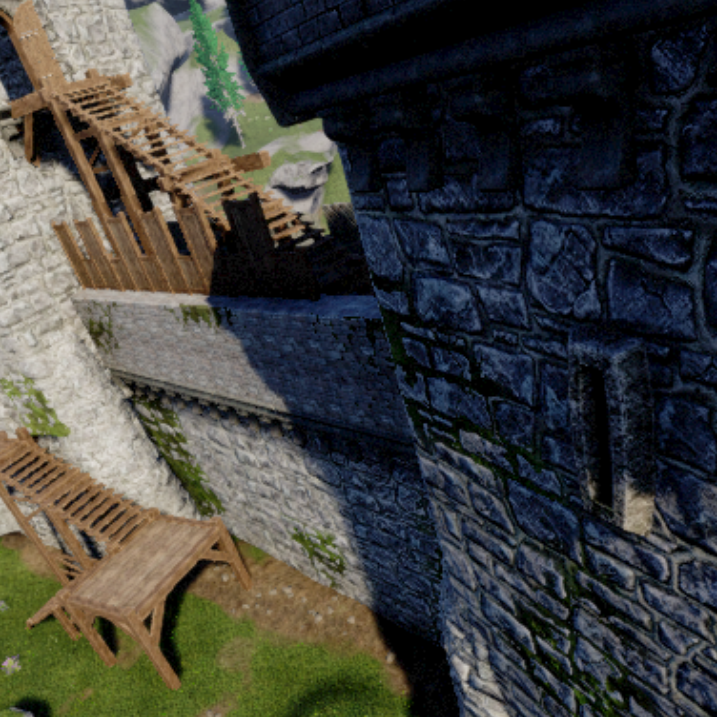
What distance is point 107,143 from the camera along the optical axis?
17.2 m

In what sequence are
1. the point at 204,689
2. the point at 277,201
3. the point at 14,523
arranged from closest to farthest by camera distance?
1. the point at 277,201
2. the point at 204,689
3. the point at 14,523

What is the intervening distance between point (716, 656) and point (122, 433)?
772 inches

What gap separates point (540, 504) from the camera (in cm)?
650

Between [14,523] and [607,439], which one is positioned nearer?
[607,439]

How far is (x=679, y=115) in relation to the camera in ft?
12.3

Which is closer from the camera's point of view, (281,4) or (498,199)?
(498,199)

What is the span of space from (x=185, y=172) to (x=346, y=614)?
13.2 metres

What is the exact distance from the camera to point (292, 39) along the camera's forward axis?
239 inches

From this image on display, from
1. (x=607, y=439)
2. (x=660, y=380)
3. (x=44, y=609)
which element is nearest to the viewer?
(x=660, y=380)

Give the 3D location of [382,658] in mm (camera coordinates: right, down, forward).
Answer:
(679, 8603, 16374)

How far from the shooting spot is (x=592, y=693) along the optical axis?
718cm

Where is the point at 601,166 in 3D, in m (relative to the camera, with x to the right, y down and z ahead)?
(1.56, -1.19, 4.12)

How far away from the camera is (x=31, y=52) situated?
21.4 meters

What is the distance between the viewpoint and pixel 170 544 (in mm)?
18686

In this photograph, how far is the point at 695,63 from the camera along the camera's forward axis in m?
3.59

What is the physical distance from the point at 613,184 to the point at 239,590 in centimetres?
1918

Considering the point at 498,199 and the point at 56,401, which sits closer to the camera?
the point at 498,199

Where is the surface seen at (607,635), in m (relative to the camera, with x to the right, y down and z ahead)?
(2.77, 3.10, 6.40)

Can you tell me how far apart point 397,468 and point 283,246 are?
5.63 meters

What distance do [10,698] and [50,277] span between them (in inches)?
544

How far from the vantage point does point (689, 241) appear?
3970 mm

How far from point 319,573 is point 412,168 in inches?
626
